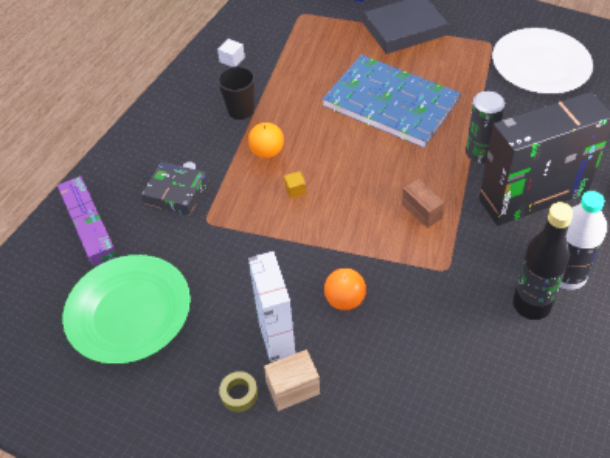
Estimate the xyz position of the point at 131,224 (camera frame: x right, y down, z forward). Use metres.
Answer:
(-0.292, -0.009, 1.365)

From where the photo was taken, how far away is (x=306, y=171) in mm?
1419

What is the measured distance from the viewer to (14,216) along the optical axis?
102.48 inches

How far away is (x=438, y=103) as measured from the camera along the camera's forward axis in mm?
1484

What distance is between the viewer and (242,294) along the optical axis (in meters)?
1.271

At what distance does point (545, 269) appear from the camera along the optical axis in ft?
3.642

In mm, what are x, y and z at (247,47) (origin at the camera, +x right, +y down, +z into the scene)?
(-118, -376, 1632)

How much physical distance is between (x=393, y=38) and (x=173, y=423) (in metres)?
0.865

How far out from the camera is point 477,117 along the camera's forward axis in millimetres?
1328

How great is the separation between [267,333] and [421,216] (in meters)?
0.372

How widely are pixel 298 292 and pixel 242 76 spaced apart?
455 millimetres

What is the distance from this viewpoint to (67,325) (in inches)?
48.32

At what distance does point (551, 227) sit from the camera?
3.489 feet

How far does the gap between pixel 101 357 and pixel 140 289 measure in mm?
132

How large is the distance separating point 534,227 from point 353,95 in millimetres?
429

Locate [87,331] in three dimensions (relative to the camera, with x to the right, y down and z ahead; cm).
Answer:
(-32.6, 15.2, 123.4)

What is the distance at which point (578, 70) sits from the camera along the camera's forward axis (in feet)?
5.034
